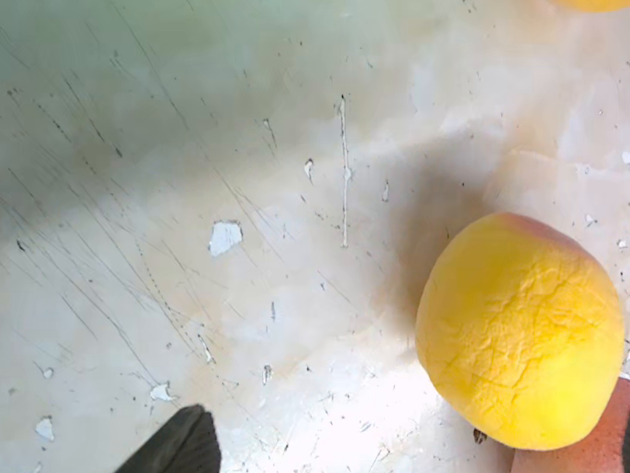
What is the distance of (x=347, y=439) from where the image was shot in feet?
0.752

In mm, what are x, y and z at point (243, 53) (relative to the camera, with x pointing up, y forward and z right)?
(68, 205, -27)

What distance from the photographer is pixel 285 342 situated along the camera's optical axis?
0.220 metres

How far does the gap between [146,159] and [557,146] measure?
0.180 meters

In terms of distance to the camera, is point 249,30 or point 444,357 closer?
point 444,357

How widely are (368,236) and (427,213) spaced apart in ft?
0.092

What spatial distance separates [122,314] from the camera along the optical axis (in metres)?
0.209

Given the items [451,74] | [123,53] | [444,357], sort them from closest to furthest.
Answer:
[444,357]
[123,53]
[451,74]

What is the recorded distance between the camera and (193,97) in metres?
0.204

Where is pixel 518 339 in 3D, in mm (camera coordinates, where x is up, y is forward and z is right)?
(-30, 159, 64)

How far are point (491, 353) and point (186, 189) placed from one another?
4.83 inches

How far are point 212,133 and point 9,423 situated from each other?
111mm

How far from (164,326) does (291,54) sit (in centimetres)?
10.7

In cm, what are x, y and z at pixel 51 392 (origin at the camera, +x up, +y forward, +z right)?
(-4.7, 20.8, -8.6)

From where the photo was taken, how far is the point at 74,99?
198 millimetres

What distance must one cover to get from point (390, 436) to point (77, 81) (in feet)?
0.582

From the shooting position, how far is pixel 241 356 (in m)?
0.218

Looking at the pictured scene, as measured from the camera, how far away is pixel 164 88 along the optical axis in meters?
0.202

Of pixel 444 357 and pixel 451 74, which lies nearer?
pixel 444 357

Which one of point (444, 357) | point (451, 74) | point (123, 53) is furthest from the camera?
point (451, 74)

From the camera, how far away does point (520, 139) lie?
22.9 cm

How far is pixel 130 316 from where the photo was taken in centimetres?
21.0
